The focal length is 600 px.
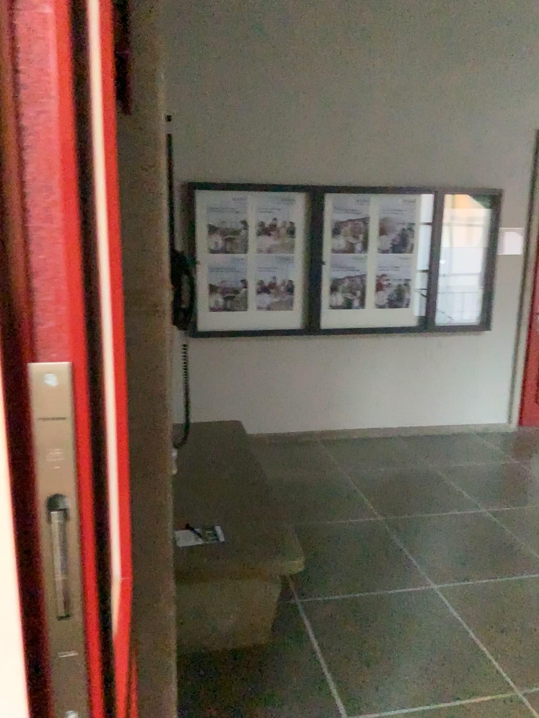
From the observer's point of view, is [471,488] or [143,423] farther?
[471,488]

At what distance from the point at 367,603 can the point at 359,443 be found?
2.12 m

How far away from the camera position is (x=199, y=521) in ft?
8.27

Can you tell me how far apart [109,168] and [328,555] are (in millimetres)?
2845

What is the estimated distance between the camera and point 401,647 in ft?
8.00

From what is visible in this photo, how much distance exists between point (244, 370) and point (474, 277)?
6.58 feet

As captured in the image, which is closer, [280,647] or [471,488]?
[280,647]

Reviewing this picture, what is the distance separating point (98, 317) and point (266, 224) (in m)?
3.96

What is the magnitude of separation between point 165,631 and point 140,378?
52 cm

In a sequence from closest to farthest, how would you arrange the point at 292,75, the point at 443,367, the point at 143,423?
the point at 143,423 < the point at 292,75 < the point at 443,367

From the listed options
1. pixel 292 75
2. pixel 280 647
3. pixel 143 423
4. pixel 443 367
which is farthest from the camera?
pixel 443 367

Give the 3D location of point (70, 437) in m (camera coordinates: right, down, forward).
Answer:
(-0.16, 0.07, 0.48)

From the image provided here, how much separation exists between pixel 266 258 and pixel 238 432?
4.70ft

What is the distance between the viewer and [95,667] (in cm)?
56

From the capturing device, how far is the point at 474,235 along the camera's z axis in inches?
188

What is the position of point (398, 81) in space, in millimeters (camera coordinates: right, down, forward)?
(965, -2000, 4430)

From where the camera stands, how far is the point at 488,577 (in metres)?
2.94

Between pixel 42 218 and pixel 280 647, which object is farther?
pixel 280 647

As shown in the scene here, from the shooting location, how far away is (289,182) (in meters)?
4.43

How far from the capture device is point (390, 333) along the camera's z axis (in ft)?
15.8

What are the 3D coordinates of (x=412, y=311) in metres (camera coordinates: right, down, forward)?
(1.16, -0.32, 4.81)

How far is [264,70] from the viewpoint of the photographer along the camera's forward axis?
4.23 meters

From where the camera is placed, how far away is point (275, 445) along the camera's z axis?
468cm
